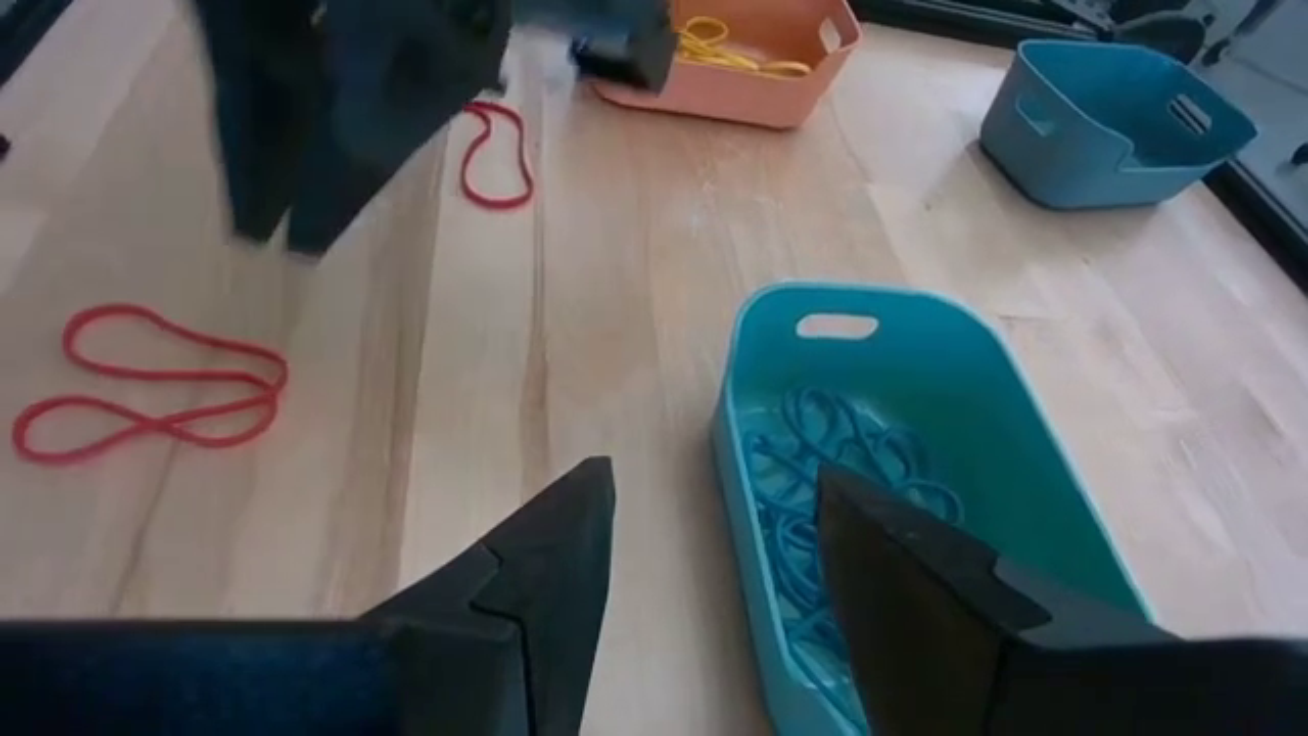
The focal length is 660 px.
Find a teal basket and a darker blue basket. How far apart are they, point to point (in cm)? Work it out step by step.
Teal basket: at (920, 375), depth ≈ 26.0 cm
Darker blue basket: at (1073, 150), depth ≈ 38.3 cm
Difference across the image ≈ 19.2 cm
Depth difference = 38.3 − 26.0 = 12.3 cm
Total distance = √(difference across the image² + depth difference²) = √(19.2² + 12.3²) = 22.8 cm
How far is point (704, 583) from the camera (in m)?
0.224
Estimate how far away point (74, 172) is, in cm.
26.5
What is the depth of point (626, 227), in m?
0.319
